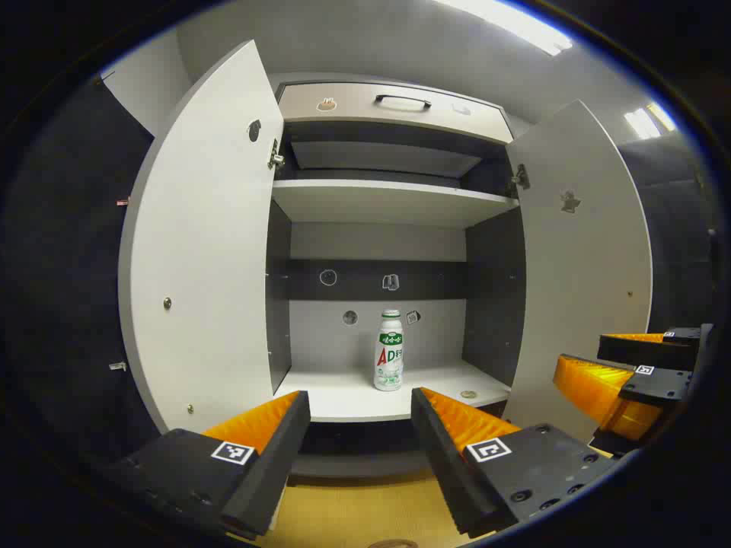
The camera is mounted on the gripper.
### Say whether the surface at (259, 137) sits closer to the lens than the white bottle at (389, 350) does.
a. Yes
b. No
a

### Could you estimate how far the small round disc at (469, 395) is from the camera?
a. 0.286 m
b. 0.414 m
b

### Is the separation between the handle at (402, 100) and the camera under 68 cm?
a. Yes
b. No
a

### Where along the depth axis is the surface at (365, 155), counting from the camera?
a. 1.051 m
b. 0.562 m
b

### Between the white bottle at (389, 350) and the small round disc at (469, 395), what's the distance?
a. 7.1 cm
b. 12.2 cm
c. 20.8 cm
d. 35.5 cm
c

